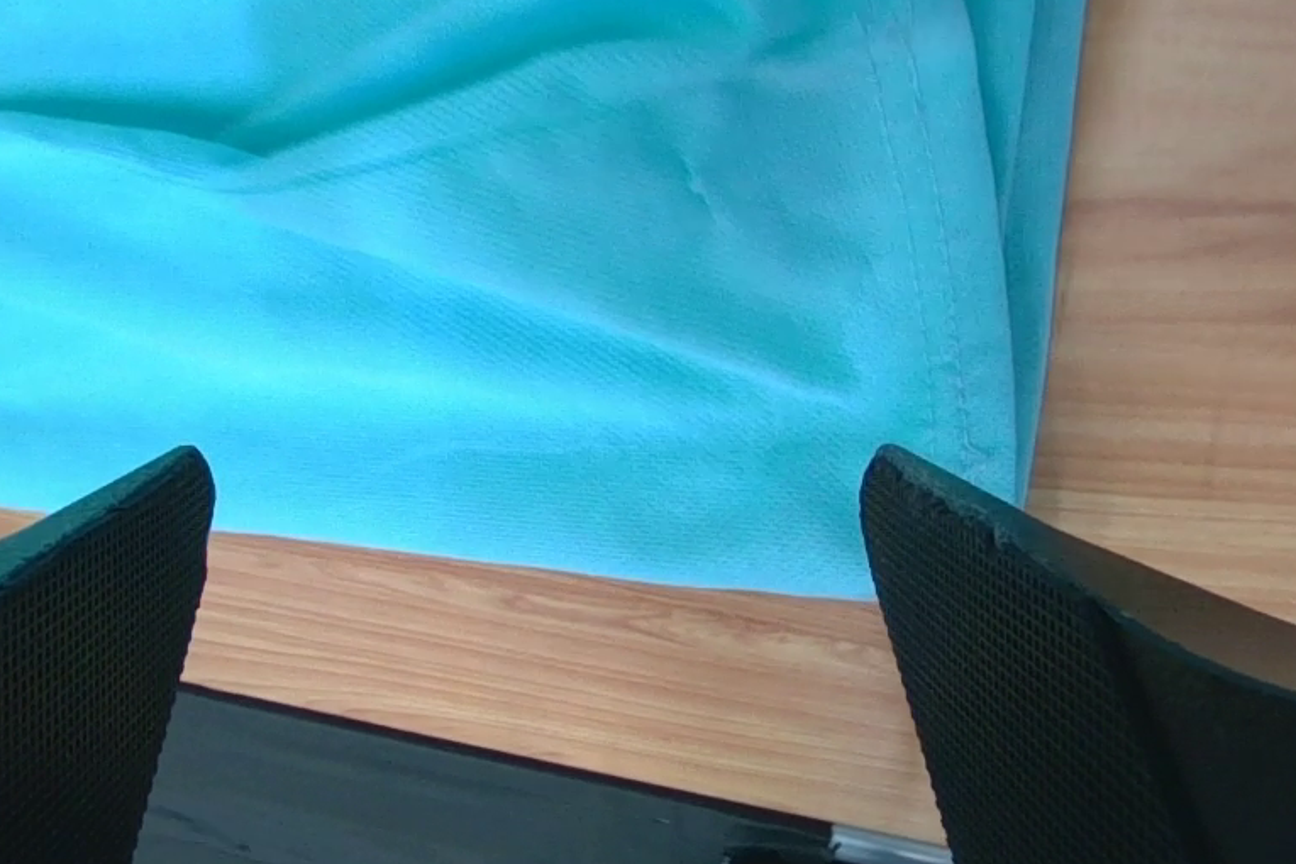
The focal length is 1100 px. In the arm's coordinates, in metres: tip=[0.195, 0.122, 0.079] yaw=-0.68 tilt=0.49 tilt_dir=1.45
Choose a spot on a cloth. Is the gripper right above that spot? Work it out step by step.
Cloth: at (392, 107)
Where the gripper would land: (641, 266)
Offset right in the image ~ -0.049 m
Offset up in the image ~ 0.027 m
Image right, in the arm's axes = (cos(yaw), sin(yaw)) = (cos(-0.68), sin(-0.68)) = (0.778, -0.629)
Image up, in the arm's axes = (-sin(yaw), cos(yaw)) = (0.629, 0.778)
Move = offset right * image right + offset up * image up = -0.049 * (0.778, -0.629) + 0.027 * (0.629, 0.778) = (-0.021, 0.052) m
New position = tip + move = (0.195, 0.122) + (-0.021, 0.052) = (0.174, 0.174) m
Length of the move = sqrt((-0.021)**2 + 0.052**2) = 0.056 m
Lined up (within 0.02 m)? 0.056 >= 0.02, so no
